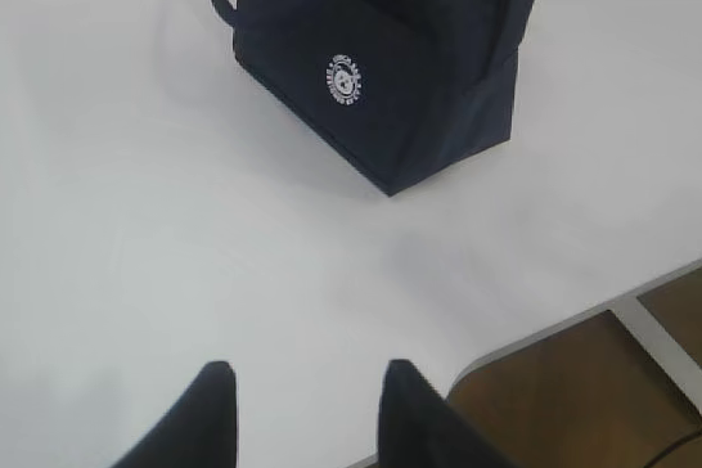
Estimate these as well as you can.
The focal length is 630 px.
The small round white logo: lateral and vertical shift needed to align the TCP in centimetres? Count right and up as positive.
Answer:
[+3, +2]
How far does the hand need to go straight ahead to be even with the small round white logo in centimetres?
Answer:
35
